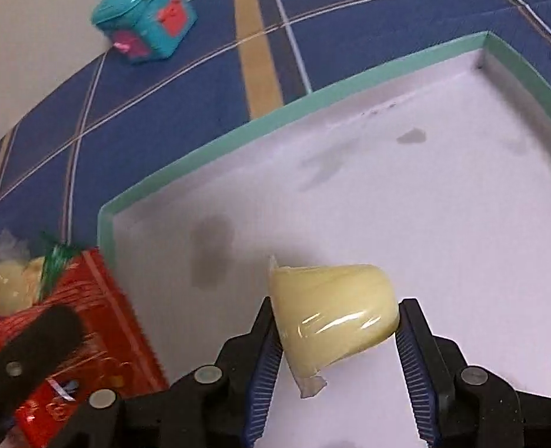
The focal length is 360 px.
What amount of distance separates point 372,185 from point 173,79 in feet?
0.73

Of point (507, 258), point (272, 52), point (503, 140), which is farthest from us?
point (272, 52)

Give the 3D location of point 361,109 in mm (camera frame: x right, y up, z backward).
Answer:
(54, 73, -218)

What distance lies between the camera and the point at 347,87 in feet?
0.67

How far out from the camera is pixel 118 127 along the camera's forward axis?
1.040 feet

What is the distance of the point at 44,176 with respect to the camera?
0.35 meters

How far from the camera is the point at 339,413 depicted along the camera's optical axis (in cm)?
16.1

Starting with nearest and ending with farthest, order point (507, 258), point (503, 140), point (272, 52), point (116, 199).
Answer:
point (507, 258) < point (503, 140) < point (116, 199) < point (272, 52)

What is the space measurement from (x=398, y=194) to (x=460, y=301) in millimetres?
68

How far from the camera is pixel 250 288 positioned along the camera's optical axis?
20.4 centimetres

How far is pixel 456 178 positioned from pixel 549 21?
0.18 metres

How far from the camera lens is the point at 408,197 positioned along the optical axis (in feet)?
0.62

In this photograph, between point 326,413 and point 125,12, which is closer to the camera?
point 326,413

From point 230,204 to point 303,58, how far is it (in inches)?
5.01

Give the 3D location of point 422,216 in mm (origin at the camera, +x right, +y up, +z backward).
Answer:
(78, 4, -182)

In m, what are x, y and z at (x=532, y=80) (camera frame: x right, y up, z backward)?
(0.147, 0.085, -0.159)

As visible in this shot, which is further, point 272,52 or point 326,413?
point 272,52

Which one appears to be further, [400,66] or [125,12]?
[125,12]

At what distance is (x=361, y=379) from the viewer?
163 mm

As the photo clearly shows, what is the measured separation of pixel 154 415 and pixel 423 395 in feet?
0.21

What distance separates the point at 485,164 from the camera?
6.98 inches

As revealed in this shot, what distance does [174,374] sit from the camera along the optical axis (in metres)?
0.20

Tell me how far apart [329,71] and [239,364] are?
0.22 metres
